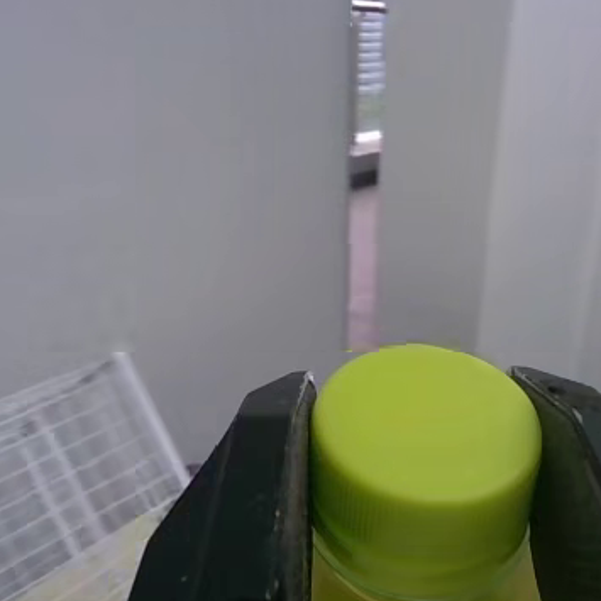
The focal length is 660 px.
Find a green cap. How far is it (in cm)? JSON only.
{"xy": [425, 434], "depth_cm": 8.1}
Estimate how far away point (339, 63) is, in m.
0.862
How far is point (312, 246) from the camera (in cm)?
91.0
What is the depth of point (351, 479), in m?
0.077
